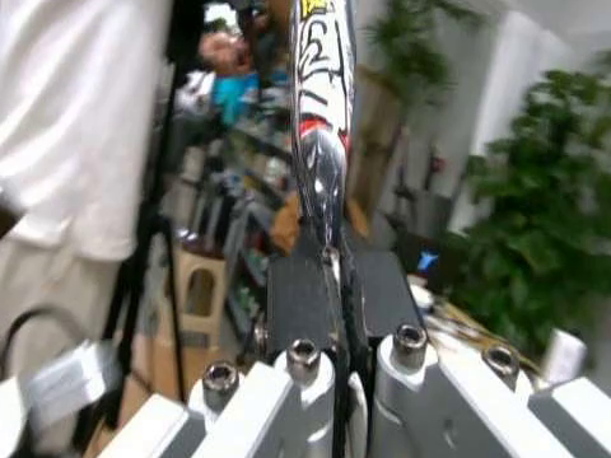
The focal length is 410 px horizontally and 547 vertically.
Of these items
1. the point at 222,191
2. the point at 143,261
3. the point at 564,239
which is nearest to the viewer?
the point at 143,261

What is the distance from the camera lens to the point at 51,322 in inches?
26.35

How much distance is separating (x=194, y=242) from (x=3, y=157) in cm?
186.6

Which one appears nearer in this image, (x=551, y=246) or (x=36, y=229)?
(x=36, y=229)

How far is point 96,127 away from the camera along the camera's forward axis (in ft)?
2.264

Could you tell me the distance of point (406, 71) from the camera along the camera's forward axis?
11.715 ft

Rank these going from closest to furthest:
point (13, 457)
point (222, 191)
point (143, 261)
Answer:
point (13, 457) → point (143, 261) → point (222, 191)

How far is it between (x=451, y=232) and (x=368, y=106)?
1.267 meters

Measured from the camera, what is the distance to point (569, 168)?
2.331 meters

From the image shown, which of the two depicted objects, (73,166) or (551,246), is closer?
(73,166)

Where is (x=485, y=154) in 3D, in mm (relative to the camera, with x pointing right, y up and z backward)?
(1131, 350, -2674)

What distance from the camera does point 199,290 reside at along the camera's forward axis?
2.452 meters

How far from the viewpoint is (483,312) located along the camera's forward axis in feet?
7.743

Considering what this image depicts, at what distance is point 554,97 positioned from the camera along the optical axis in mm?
2427

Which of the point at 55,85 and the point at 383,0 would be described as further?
the point at 383,0

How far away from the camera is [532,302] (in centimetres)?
217.3

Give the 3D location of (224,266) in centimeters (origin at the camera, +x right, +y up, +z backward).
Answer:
(-49.1, -17.2, -248.7)

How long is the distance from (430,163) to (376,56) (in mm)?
908

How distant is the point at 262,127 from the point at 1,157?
112.90 inches

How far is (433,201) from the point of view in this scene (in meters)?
3.082

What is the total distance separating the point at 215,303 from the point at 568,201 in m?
2.037

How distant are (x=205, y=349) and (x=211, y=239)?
1.794ft

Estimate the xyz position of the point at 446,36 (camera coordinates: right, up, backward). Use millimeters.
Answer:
(1136, 1170, -3438)
